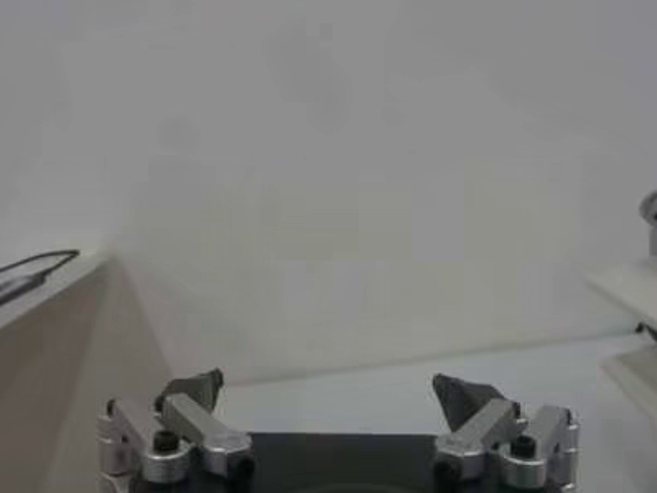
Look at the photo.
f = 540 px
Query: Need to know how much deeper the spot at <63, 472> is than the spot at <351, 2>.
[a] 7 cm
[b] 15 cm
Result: b
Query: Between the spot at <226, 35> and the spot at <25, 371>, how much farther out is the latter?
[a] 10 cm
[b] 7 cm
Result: a
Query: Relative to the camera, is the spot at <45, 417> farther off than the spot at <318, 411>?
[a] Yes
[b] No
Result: a
